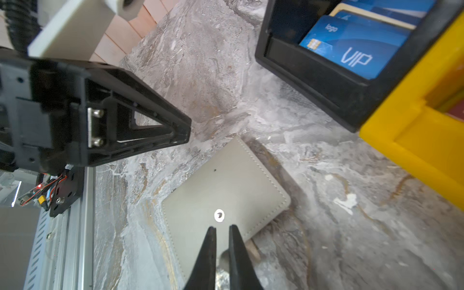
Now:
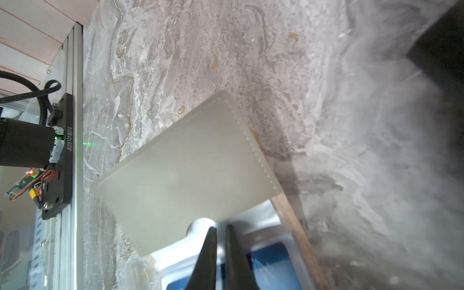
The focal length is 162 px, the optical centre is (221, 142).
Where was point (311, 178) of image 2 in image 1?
[239, 115]
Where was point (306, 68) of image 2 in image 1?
[235, 77]
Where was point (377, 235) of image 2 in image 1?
[262, 125]
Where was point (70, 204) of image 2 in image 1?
[81, 197]
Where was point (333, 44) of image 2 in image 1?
[244, 67]
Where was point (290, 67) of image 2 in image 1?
[229, 78]
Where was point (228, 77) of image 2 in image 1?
[201, 88]
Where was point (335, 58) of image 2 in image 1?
[245, 71]
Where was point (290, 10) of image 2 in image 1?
[227, 58]
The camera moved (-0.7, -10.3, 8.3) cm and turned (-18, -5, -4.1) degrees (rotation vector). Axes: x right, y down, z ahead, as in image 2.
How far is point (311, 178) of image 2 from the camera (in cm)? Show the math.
Same point in image 1: (239, 115)
Lens distortion: small
Without the rotation = (239, 115) rotated by (18, 5, 4.1) degrees = (261, 59)
Parallax in y = 59 − 178 = -119 px
Pixels from centre = 59 − 142 = -83 px
Depth = (focal length × move down − pixels from centre × move ahead) / parallax = (162 × (-10.3) − (-83) × 8.3) / (-119) = (-1668.6 − (-688.9)) / (-119) = -979.7 / (-119) = 8.2 cm
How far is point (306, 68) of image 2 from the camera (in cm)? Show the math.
Same point in image 1: (235, 77)
Lens distortion: small
Without the rotation = (235, 77) rotated by (18, 5, 4.1) degrees = (262, 7)
Parallax in y = 7 − 68 = -61 px
Pixels from centre = 7 − 142 = -135 px
Depth = (focal length × move down − pixels from centre × move ahead) / parallax = (162 × (-10.3) − (-135) × 8.3) / (-61) = (-1668.6 − (-1120.5)) / (-61) = -548.1 / (-61) = 9.0 cm
